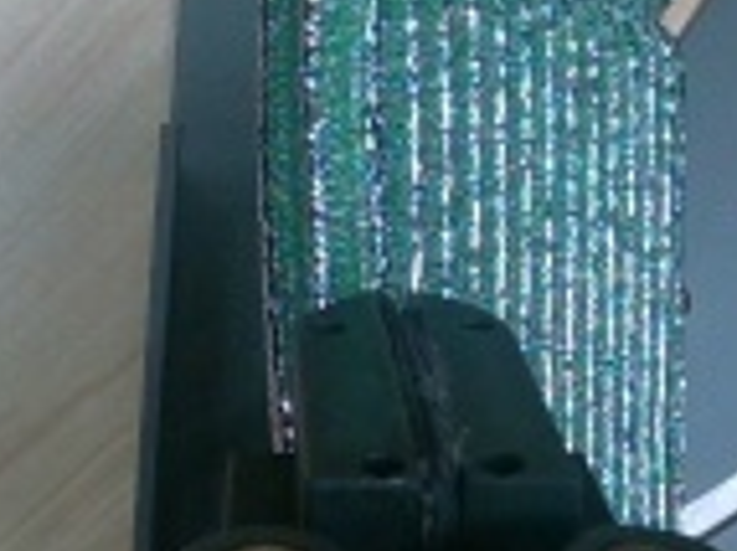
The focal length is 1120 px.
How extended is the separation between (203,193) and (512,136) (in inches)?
3.19

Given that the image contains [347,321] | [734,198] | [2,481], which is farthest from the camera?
[734,198]

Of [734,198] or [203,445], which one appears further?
[734,198]

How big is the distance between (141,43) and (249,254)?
0.147 ft

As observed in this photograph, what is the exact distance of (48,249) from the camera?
0.21 metres

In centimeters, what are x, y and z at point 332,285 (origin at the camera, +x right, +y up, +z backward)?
(-0.4, -0.1, -12.4)

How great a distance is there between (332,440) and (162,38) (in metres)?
0.14

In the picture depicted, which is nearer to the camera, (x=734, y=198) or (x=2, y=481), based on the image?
(x=2, y=481)

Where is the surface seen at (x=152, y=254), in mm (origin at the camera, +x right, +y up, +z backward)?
(-41, 4, -209)

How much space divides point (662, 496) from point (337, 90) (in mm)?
84

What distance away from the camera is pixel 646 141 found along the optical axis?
16.9 centimetres

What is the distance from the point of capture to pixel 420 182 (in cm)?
13.4

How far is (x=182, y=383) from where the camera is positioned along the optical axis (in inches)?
8.17

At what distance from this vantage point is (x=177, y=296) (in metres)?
0.21

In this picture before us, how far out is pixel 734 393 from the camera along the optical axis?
227 millimetres

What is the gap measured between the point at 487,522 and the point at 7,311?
0.14m

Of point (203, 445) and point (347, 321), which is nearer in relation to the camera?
point (347, 321)

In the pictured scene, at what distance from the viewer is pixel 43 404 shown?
0.20 metres

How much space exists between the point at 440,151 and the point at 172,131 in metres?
0.09

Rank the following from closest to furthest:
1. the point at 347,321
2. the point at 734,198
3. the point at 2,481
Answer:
the point at 347,321, the point at 2,481, the point at 734,198

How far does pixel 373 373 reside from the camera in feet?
0.32

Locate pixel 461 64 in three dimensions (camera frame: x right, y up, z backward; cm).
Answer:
(1.1, 2.6, -14.0)

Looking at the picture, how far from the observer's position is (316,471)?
82 mm
